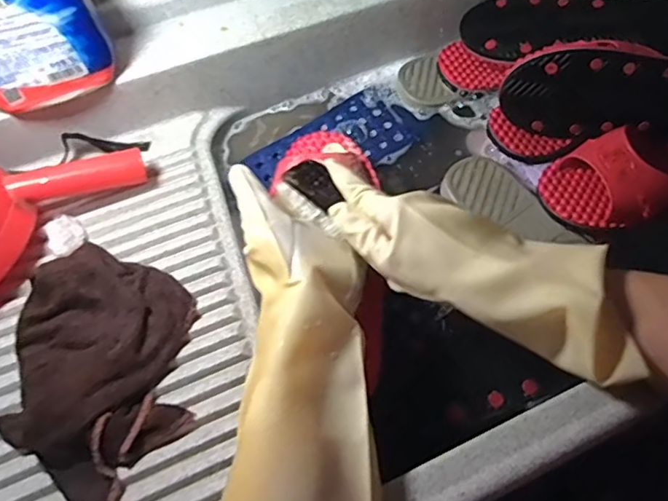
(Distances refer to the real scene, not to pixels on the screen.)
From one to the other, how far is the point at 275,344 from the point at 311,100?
38.1 cm

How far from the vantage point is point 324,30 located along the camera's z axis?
1.967 feet

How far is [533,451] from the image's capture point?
1.197ft

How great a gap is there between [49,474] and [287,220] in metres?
0.248

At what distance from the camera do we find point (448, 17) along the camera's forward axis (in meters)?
0.617

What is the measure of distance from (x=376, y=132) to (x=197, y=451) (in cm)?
36.6

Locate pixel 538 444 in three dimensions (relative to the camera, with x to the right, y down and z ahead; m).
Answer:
(0.137, 0.129, 0.366)

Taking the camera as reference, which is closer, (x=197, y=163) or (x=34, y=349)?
(x=34, y=349)

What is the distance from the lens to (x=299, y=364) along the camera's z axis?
362 mm

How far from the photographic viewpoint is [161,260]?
53.1cm

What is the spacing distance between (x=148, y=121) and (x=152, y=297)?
0.216m

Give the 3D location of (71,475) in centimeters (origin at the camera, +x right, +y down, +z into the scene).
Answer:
(-18.0, 15.6, 44.1)

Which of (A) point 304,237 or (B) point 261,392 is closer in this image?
(B) point 261,392

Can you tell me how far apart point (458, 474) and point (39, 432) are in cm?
29.8

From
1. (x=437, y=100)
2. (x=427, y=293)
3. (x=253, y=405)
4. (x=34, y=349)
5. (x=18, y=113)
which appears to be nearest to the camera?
(x=253, y=405)

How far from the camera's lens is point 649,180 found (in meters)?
0.476

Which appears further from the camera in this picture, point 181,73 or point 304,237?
point 181,73

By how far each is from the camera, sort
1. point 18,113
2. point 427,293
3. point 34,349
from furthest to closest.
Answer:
point 18,113 → point 34,349 → point 427,293

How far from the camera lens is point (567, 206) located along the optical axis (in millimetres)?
506

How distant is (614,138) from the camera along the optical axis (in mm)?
494

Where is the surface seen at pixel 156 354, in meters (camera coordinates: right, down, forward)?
(-0.136, 0.080, 0.476)

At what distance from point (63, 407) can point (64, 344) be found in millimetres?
56

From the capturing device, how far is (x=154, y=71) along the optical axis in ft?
1.904
